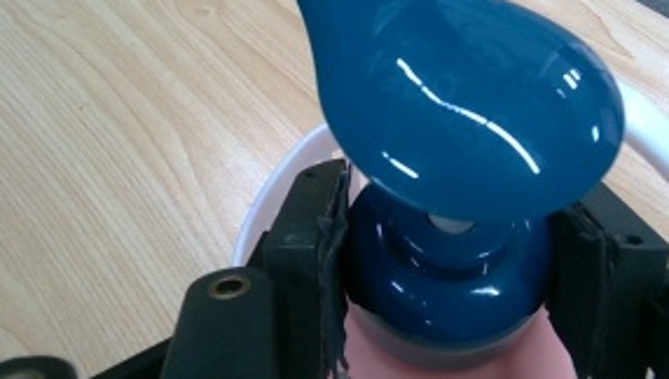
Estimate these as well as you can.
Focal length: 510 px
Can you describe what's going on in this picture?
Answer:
Black gripper jaws are on either side of a glossy blue part that looks like a pump top, with something pink below it, a white rounded object behind, and a light wood-grain surface underneath.
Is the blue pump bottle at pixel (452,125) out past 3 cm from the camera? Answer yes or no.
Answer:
Yes
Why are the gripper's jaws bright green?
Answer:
They're black, not green.
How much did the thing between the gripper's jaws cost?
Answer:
I can't tell its price from a photo.
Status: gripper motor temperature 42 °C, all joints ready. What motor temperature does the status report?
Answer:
42 °C.
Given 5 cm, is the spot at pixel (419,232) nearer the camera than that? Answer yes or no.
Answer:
No
